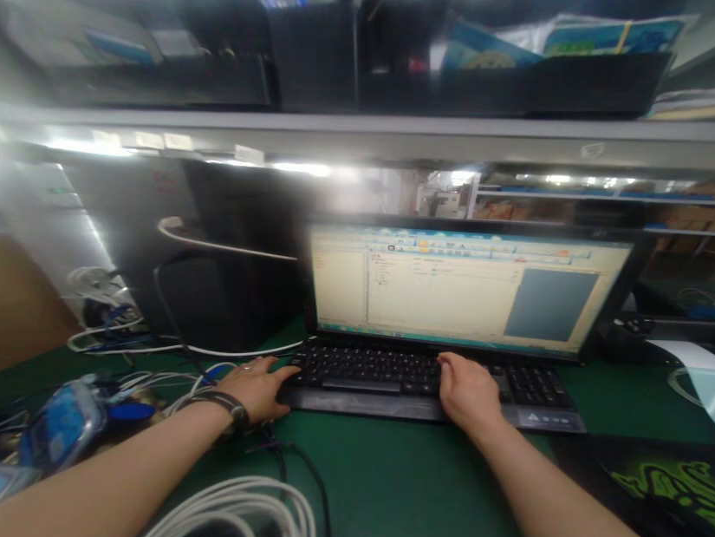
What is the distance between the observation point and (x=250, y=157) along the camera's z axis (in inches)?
14.58

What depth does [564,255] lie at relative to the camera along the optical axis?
0.305 m

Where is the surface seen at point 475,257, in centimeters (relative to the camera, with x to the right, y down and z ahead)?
(15.7, -2.0, 34.4)

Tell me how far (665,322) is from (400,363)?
1.554 feet

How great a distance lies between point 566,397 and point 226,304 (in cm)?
55.1

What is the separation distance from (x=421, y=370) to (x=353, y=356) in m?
0.119

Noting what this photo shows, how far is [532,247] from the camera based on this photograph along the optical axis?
1.035ft

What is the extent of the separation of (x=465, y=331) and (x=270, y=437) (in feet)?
1.030

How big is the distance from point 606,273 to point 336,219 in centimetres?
36.0

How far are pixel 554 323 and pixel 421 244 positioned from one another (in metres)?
0.464

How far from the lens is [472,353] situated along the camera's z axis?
42.8cm

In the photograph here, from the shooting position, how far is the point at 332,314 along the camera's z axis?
0.458 metres

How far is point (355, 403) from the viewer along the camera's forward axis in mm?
379

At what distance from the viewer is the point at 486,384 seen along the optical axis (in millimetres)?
305

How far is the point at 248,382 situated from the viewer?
34.9 cm

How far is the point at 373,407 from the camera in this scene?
370 mm

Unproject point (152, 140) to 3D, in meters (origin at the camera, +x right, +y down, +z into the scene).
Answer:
(-0.244, -0.206, 0.396)

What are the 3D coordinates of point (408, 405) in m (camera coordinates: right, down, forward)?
(0.072, 0.254, 0.363)
